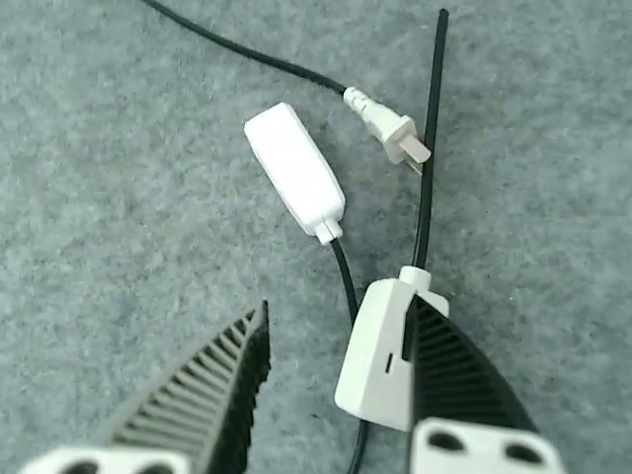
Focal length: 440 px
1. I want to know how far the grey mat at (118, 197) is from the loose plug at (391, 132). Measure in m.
0.125
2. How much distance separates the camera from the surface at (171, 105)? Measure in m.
0.215
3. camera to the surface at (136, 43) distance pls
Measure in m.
0.225
